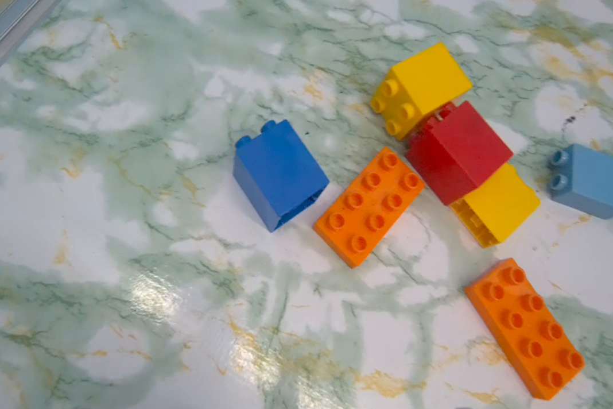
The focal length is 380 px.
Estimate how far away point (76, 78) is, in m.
0.226
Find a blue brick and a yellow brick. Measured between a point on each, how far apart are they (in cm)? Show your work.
Blue brick: pixel (279, 174), depth: about 19.1 cm
Yellow brick: pixel (425, 81), depth: about 21.9 cm
Difference in the image plane: about 9.8 cm
Depth difference = 21.9 - 19.1 = 2.8 cm
Distance = sqrt(difference in the image plane^2 + depth difference^2) = sqrt(9.8^2 + 2.8^2) = 10.2 cm
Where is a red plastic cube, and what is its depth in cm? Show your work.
Location: (456, 151)
Edge pixels: (428, 121), (482, 182)
Size in pixels = sqrt((482 - 428)^2 + (182 - 121)^2) = 81 px
True size: about 4.2 cm
Depth = focal length * true size / size in pixels = 380 * 4.2 / 81 = 19.7 cm
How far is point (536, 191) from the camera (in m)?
0.246
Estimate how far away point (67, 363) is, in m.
0.184
